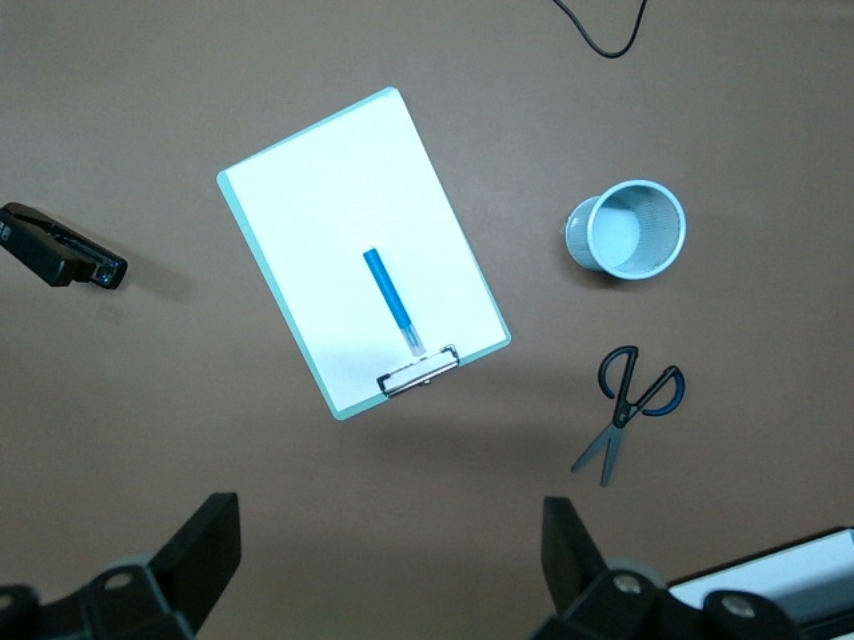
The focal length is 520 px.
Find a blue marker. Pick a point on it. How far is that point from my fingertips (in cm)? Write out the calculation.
Where the fingertips would meet: pixel (396, 510), depth ≈ 16.4 cm
Blue marker: pixel (371, 256), depth ≈ 56.3 cm
Forward = object depth - fingertip depth = 56.3 - 16.4 = 39.9 cm
Right of the fingertips ≈ -5.3 cm
Down from the fingertips ≈ -13.1 cm
Distance = √(forward² + right² + down²) = √(39.9² + (-5.3)² + (-13.1)²) = 42.3 cm
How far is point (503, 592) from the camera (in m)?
0.607
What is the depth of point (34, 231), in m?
0.518
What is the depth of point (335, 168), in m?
0.566
